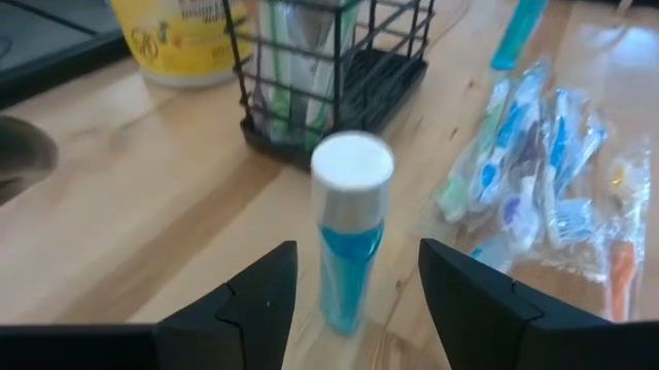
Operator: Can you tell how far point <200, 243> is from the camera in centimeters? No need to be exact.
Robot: 18
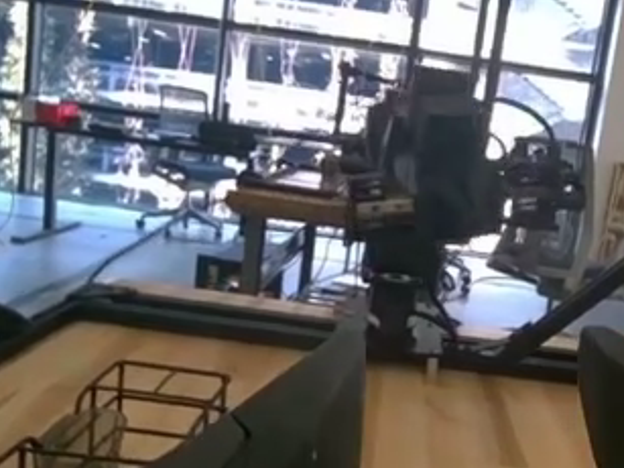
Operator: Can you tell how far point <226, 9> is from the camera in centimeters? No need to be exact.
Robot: 450
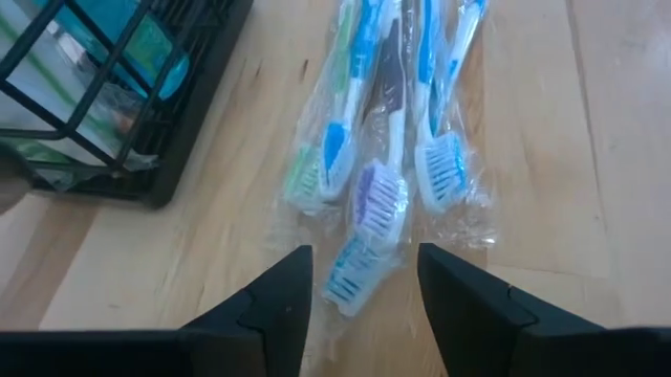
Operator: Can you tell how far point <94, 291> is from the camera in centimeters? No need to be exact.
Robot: 14
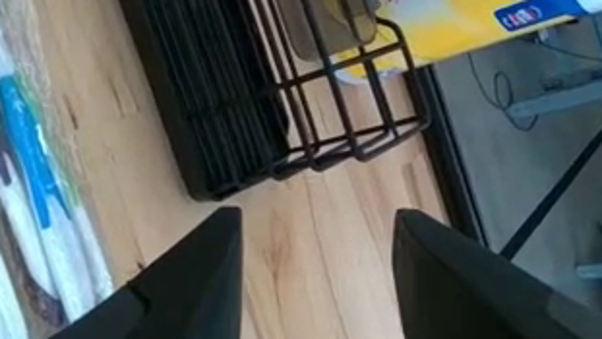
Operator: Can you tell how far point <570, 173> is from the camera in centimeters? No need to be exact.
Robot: 372
